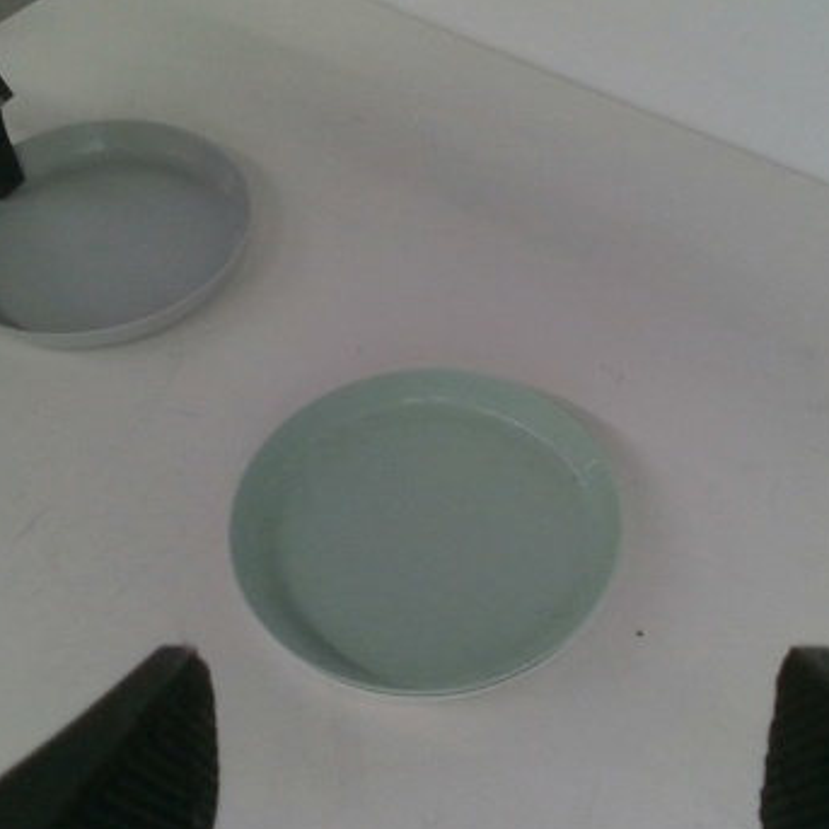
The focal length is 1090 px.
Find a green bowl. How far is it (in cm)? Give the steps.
Pixel: (426, 537)
Edges: (230, 532), (619, 532)
Size in the image = 619 − 230 = 389 px
Real size ≈ 18.3 cm
Distance = focal length × real size / size in the image = 1090 × 18.3 / 389 = 51.3 cm
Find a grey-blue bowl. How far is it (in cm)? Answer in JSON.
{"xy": [100, 235], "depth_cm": 66.7}
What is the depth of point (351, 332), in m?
0.611
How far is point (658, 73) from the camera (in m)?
0.720
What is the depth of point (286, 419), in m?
0.551
